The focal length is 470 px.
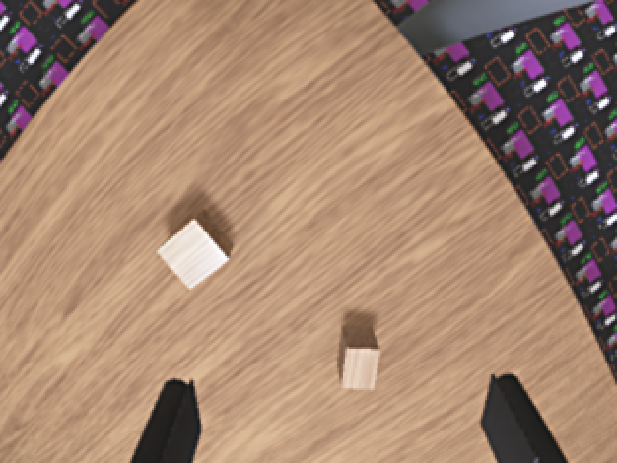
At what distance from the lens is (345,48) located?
37.4cm

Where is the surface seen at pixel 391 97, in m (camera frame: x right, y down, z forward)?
(0.070, -0.116, 0.386)

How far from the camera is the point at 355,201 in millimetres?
408

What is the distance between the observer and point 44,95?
1.16 m

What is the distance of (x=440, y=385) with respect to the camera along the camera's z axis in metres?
0.46

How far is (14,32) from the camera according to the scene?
3.629ft

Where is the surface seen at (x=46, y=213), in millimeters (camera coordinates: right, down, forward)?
(-248, -25, 397)

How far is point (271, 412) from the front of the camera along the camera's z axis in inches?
18.15

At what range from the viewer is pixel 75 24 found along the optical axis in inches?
44.04

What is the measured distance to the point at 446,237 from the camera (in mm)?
419

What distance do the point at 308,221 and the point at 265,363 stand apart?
0.490 feet

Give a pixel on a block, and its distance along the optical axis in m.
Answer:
[196, 249], 0.369 m
